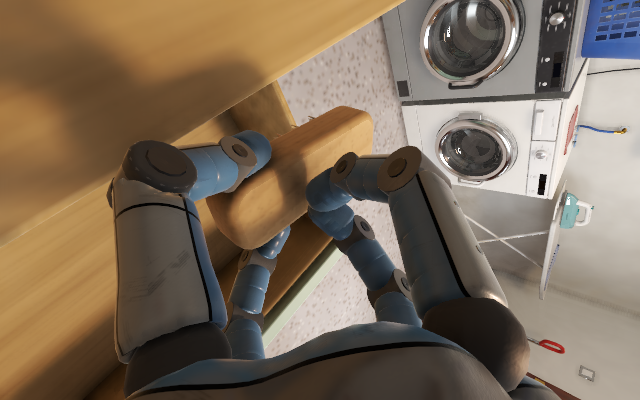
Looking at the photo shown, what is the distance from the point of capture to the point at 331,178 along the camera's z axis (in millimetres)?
101

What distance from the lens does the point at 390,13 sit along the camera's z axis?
1.455 m

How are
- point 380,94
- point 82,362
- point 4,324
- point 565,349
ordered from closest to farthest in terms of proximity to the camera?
point 4,324 < point 82,362 < point 380,94 < point 565,349

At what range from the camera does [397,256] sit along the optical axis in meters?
2.221

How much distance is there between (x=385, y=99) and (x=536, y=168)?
0.920 metres

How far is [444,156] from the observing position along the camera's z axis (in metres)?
1.790

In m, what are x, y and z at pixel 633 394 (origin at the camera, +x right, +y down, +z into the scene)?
(2.248, 1.395, 1.963)

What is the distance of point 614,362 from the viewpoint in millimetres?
2123

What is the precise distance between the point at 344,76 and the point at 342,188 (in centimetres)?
145.7

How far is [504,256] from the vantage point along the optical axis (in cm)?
280.8

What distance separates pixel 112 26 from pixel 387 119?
177.2 cm

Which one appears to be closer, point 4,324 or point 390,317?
point 390,317

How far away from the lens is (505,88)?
133.6cm

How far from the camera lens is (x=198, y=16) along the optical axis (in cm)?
13.3

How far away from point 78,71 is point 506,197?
283.0cm

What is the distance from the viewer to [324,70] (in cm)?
130.7

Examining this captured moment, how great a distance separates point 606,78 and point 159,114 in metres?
2.247

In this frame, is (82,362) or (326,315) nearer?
(82,362)

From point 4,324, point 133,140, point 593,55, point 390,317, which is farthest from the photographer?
point 593,55

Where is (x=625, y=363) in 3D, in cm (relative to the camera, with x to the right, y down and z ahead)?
(234.0, 125.2, 209.7)

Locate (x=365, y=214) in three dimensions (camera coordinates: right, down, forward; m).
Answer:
(0.297, 0.094, 1.785)

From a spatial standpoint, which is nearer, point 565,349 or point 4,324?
point 4,324

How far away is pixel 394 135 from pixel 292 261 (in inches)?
66.30
